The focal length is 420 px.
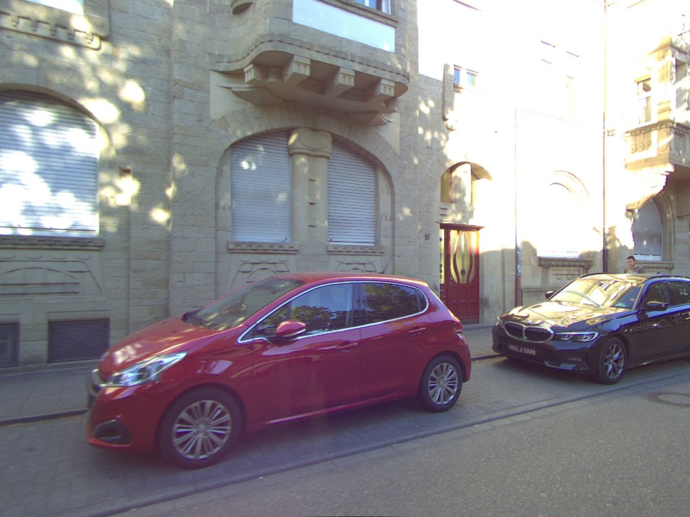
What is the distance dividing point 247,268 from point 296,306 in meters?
2.16

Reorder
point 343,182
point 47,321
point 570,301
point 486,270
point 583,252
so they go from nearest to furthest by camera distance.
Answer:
point 47,321
point 570,301
point 343,182
point 486,270
point 583,252

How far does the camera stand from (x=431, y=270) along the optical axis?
9.33 meters

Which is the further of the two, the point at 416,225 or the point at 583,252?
the point at 583,252

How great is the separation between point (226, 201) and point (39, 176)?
8.28 ft

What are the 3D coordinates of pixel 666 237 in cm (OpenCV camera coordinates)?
(1064, -68, 1370)

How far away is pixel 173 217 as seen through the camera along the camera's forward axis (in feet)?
21.1

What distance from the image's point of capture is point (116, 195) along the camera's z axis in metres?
6.50

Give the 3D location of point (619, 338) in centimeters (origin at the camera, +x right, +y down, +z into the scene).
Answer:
(395, 111, 597)

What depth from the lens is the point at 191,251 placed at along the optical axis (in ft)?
21.5

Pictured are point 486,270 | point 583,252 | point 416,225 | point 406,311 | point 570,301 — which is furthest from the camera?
point 583,252

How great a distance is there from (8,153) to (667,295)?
1014 centimetres

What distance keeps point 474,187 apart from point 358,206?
3.69m

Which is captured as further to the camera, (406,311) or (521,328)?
(521,328)

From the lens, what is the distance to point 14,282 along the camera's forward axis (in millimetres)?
5902

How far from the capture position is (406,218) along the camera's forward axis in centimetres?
852

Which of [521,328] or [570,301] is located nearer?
[521,328]

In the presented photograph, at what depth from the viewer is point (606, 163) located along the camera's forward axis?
12176mm

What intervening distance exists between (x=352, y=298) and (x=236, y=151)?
4091 mm

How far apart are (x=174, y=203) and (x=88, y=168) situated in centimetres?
132

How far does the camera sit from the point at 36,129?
20.2 ft

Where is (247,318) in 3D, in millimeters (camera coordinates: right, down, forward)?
(-818, 485, 3600)

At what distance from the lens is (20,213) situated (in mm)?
6060
